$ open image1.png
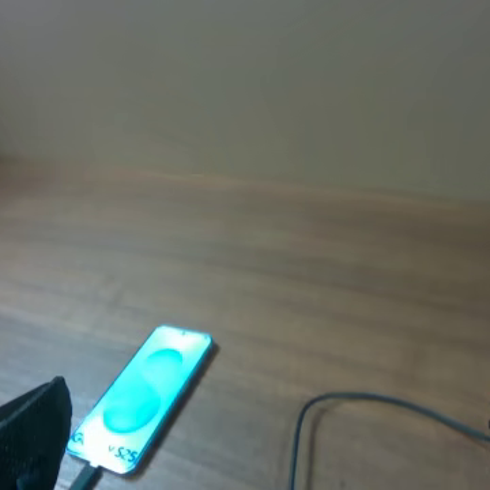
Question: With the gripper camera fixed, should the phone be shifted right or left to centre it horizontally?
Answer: right

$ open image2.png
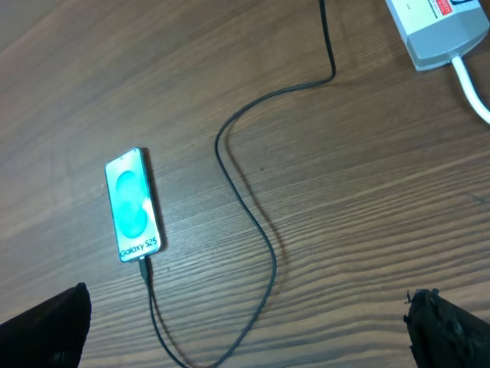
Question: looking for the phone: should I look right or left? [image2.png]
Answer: left

